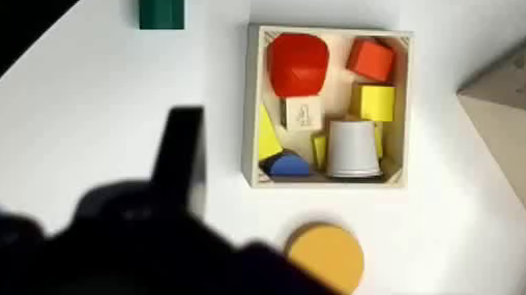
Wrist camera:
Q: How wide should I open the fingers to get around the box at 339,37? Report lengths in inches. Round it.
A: About 5in.
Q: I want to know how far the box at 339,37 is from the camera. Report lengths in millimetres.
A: I'd estimate 666mm.
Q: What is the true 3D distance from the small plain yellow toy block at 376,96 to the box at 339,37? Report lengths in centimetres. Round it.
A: Roughly 6cm in a straight line.
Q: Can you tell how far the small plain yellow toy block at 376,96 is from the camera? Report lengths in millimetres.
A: Roughly 648mm from the viewpoint.
